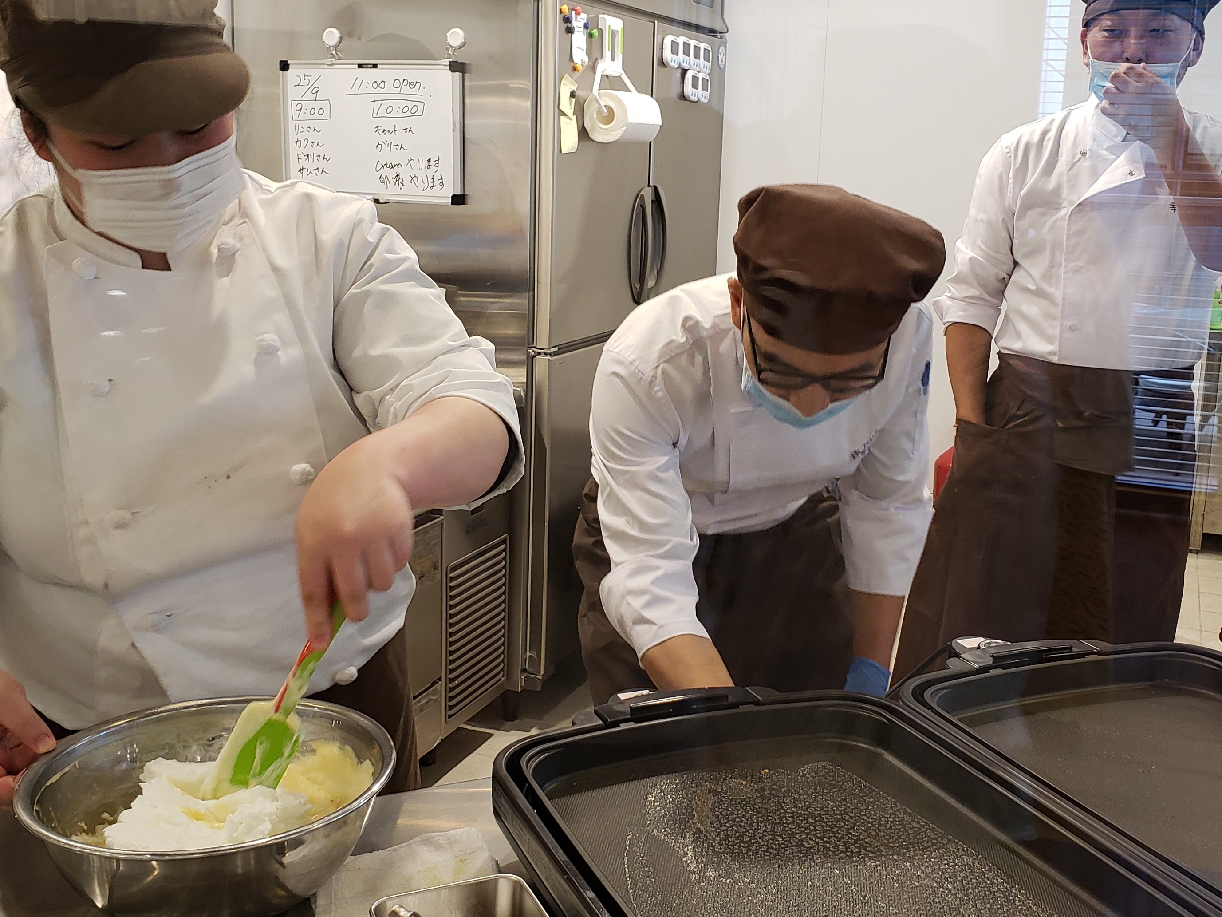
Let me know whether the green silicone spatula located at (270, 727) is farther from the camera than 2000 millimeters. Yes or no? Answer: no
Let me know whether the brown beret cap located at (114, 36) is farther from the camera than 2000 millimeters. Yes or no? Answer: no
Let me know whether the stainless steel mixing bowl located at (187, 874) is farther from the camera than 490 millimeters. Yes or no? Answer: yes
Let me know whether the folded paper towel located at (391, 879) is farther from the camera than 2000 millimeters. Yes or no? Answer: no
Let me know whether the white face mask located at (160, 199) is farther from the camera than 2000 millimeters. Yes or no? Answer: no
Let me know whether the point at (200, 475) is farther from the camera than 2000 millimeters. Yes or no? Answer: no
